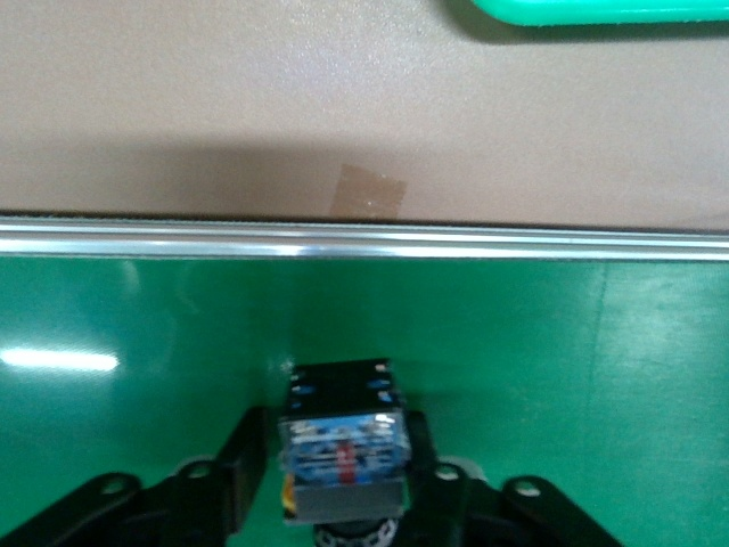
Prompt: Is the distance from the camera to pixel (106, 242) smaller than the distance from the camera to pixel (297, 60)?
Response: yep

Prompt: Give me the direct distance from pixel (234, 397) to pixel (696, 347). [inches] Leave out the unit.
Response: 6.3

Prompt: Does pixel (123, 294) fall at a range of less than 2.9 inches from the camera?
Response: nope

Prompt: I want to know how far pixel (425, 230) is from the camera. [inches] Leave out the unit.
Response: 5.5

